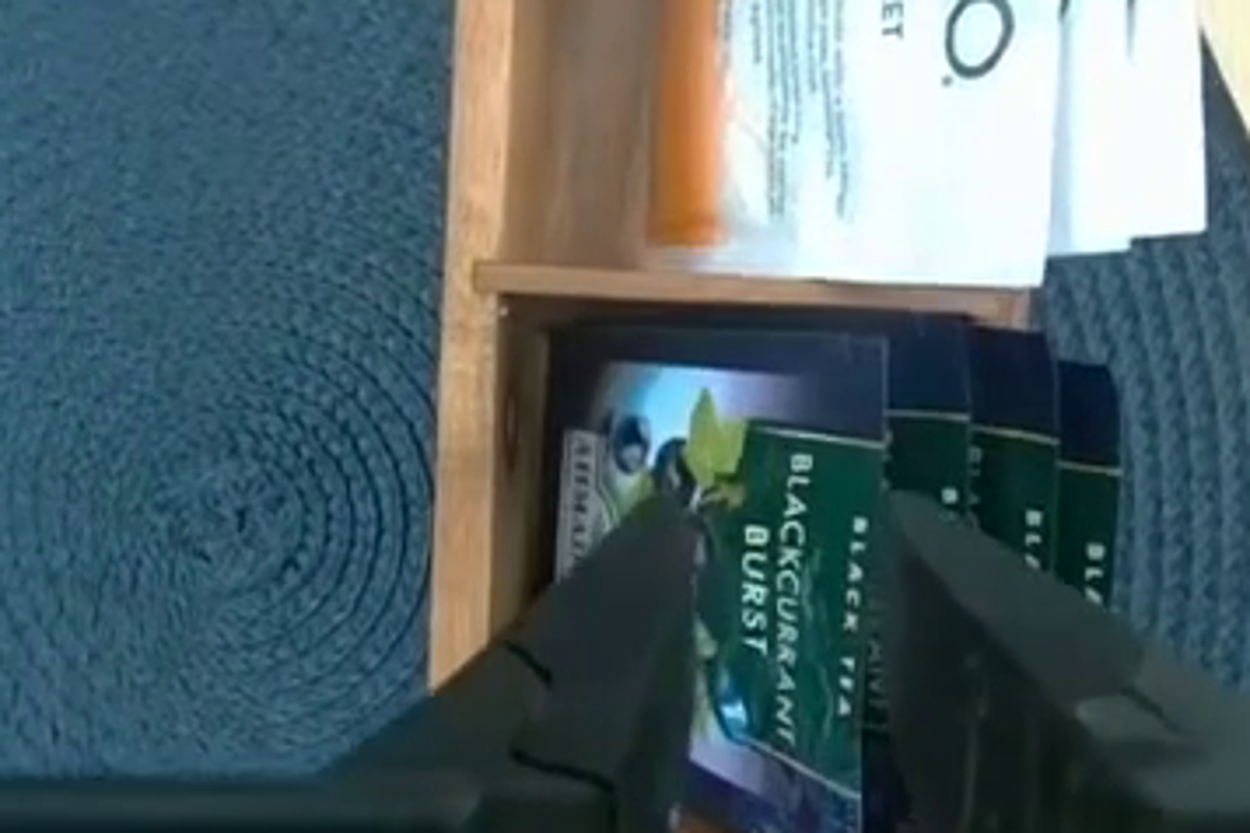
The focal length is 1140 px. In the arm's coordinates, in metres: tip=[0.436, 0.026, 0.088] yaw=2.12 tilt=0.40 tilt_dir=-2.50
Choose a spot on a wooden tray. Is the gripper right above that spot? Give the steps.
Wooden tray: at (502, 271)
Spot straight below the gripper: (748, 538)
Error right in the picture ≈ -0.032 m
Error up in the picture ≈ 0.034 m
Picture right, in the arm's axes = (cos(yaw), sin(yaw)) = (cos(2.12), sin(2.12)) = (-0.522, 0.853)
Picture up, in the arm's axes = (-sin(yaw), cos(yaw)) = (-0.853, -0.522)
Move = error right × picture right + error up × picture up = -0.032 × (-0.522, 0.853) + 0.034 × (-0.853, -0.522) = (-0.012, -0.045) m
New position = tip + move = (0.436, 0.026) + (-0.012, -0.045) = (0.424, -0.019) m
Distance to move = √((-0.012)² + (-0.045)²) = 0.047 m
Lined up (within 0.02 m)? 0.047 ≥ 0.02, so no
